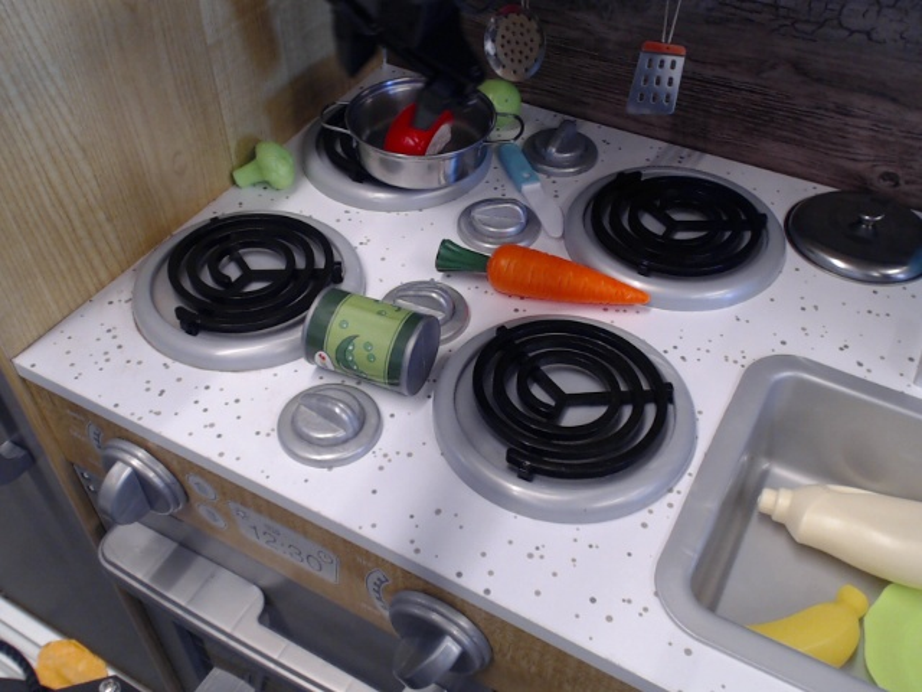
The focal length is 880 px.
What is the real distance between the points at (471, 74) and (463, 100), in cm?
2.1
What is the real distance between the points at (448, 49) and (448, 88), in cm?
2.1
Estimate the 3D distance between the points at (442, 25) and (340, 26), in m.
0.060
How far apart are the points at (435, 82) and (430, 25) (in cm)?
3.2
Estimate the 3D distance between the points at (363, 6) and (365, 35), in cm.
3.3
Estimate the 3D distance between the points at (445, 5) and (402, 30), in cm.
2.6
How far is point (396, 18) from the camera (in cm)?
45.9
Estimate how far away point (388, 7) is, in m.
0.457
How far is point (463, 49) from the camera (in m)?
0.475
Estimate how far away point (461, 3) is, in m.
0.483
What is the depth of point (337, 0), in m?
0.491
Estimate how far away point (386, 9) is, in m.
0.459
